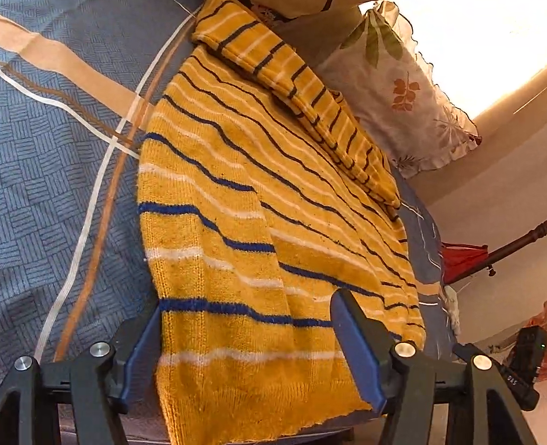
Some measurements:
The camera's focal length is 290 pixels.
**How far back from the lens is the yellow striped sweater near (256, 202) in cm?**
17.2 cm

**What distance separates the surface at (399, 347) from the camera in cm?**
7.6 cm

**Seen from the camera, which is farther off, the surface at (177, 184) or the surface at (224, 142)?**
the surface at (224, 142)

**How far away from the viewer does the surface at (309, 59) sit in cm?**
50.0 cm

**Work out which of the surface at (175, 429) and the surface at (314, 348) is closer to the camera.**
the surface at (175, 429)

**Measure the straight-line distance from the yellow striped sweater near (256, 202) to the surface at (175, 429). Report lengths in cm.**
13.1 cm

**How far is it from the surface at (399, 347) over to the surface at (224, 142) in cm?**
16.2 cm

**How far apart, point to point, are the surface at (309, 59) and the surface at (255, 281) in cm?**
51.1 cm

